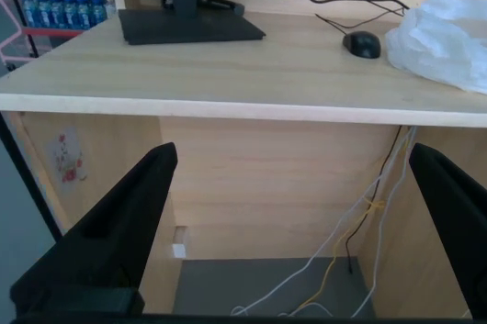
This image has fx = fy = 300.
Operator: If the mouse were pushed sideways toward the image's nearest edge, would it go left or right?
Robot: Right.
Operator: Which way does the mouse travel if it's shoved outward, away from the photo's middle, right or left?
Robot: Right.
